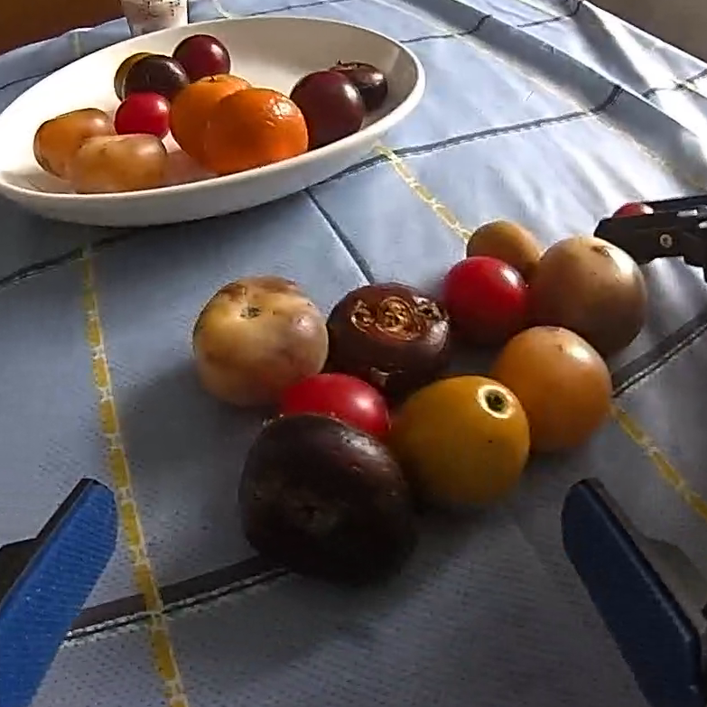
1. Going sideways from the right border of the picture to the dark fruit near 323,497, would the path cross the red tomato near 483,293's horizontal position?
yes
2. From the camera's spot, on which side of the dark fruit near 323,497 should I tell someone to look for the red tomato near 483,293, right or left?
right
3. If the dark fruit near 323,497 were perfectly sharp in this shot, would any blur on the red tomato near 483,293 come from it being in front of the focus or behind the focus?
behind the focus
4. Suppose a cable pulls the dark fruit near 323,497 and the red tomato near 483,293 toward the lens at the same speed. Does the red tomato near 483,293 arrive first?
no
